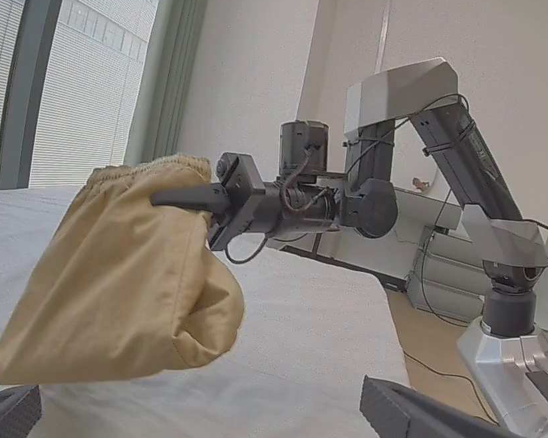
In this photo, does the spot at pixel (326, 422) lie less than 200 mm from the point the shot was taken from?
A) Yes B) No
B
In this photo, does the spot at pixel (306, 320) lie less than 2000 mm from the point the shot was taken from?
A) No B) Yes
B
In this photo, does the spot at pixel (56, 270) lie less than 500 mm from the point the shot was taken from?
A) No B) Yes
B
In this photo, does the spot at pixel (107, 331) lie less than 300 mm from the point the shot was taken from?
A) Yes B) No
A
